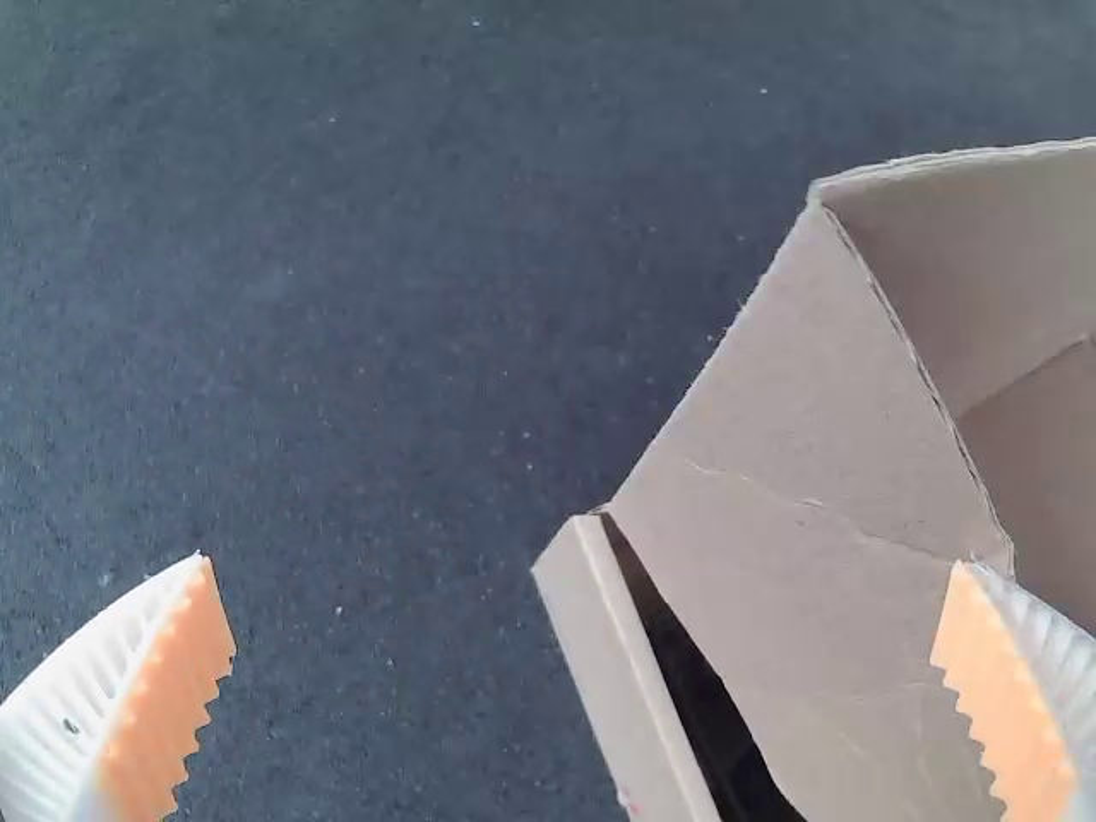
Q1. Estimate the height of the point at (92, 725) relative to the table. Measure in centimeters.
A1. It's 18.6 cm up.

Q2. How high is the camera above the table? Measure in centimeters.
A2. It's 28.8 cm up.

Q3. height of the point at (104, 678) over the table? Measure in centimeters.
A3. Its height is 17.9 cm.

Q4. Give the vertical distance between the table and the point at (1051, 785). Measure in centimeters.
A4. It's 20.4 cm up.

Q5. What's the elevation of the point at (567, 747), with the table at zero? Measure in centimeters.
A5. Its height is 0.0 cm.

